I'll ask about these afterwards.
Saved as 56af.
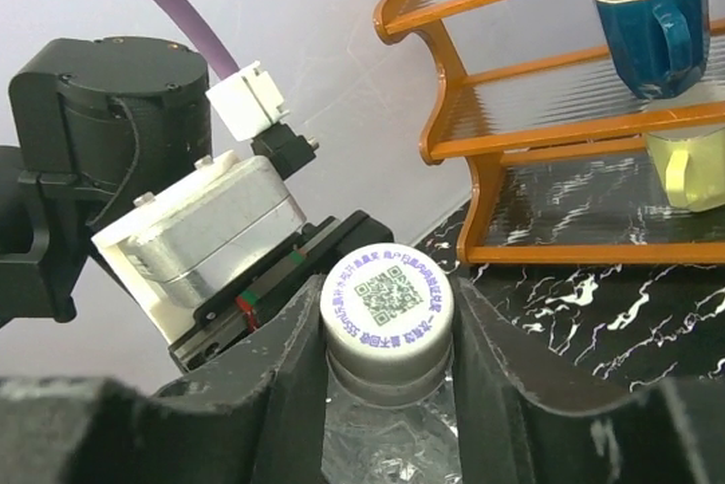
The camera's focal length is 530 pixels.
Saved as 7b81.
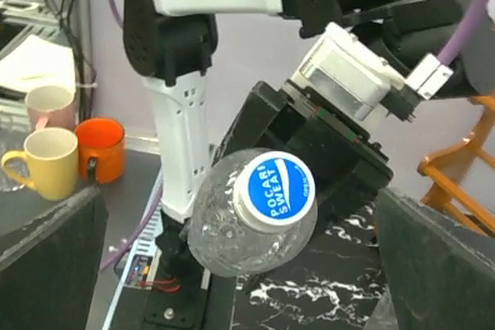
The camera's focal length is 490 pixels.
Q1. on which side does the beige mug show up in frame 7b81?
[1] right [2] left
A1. 2

